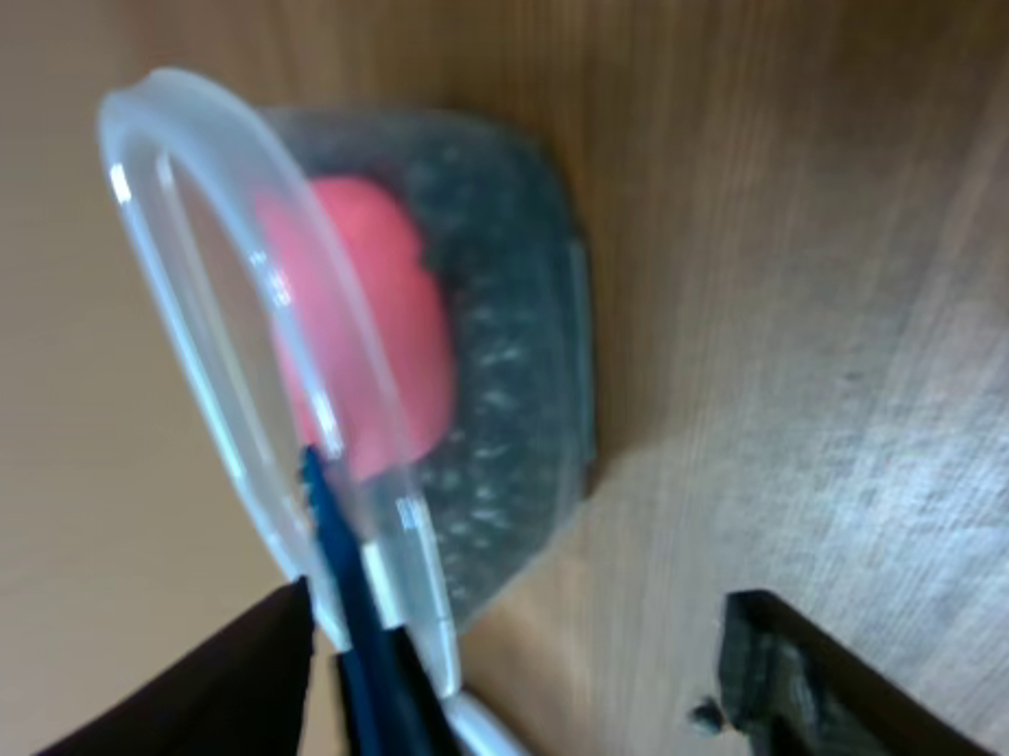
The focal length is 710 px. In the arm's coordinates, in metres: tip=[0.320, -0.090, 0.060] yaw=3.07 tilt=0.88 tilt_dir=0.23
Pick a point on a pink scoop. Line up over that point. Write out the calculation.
Pink scoop: pixel (376, 232)
Going straight down, the gripper lands at: (821, 396)
Offset right in the image ≈ -0.067 m
Offset up in the image ≈ 0.024 m
Image right, in the arm's axes = (cos(yaw), sin(yaw)) = (cos(3.07), sin(3.07)) = (-0.997, 0.072)
Image up, in the arm's axes = (-sin(yaw), cos(yaw)) = (-0.072, -0.997)
Move = offset right * image right + offset up * image up = -0.067 * (-0.997, 0.072) + 0.024 * (-0.072, -0.997) = (0.065, -0.029) m
Target = tip + move = (0.320, -0.090) + (0.065, -0.029) = (0.385, -0.119) m
Length of the move = sqrt(0.065^2 + (-0.029)^2) = 0.071 m
Lined up to begin with (within 0.02 m)? 0.071 >= 0.02, so no
